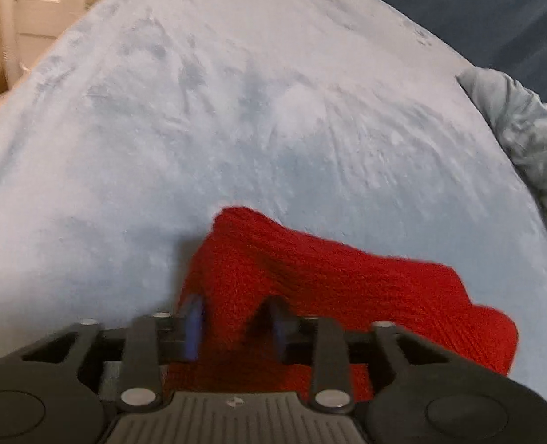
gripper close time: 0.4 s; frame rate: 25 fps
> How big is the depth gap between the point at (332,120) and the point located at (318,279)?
The point at (332,120) is more remote from the camera than the point located at (318,279) by 0.224 m.
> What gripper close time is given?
The gripper close time is given as 0.4 s.
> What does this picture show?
It shows a crumpled red cloth on a pale grey-blue surface, with the black parts of a gripper in front of it.
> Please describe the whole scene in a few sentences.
A piece of red cloth lies rumpled on a pale, grey-blue surface that looks mottled. Dark gripper parts stick up along the bottom edge, in front of the cloth. There is a bit of pale, bunched material at the right edge and a brownish area in the top left corner.
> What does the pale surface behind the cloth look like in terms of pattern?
It has a soft, mottled pattern of whitish and grey-blue patches.
